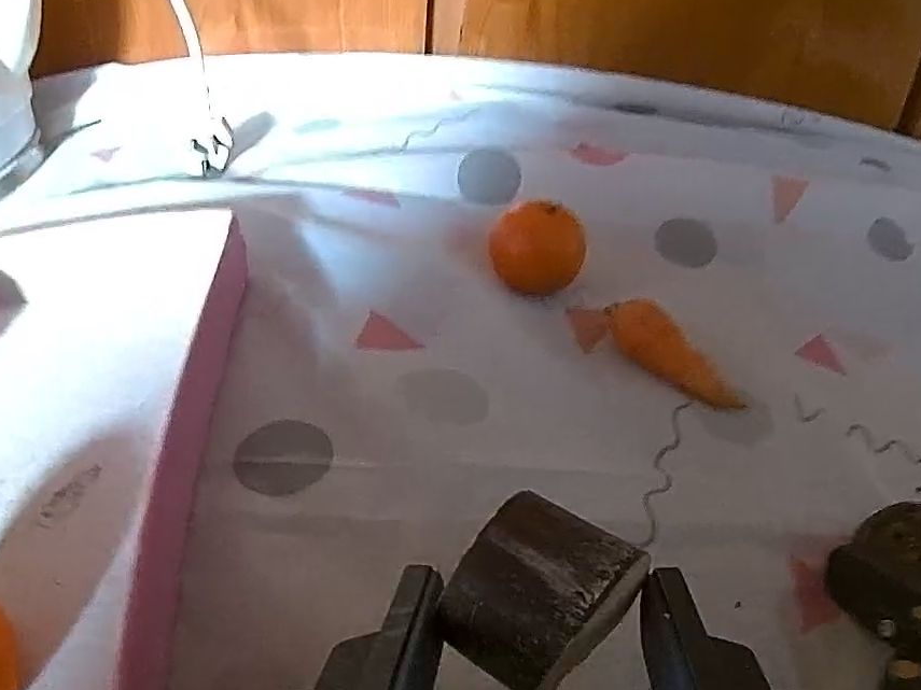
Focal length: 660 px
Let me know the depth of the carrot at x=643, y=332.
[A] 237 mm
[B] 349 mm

[A] 237 mm

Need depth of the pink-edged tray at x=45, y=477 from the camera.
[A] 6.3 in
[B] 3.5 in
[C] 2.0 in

[A] 6.3 in

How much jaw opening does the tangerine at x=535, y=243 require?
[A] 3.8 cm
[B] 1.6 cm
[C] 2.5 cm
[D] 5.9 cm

[A] 3.8 cm

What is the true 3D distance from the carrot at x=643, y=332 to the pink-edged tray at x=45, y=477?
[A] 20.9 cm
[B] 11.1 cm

[A] 20.9 cm

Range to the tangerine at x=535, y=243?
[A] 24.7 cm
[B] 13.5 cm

[A] 24.7 cm

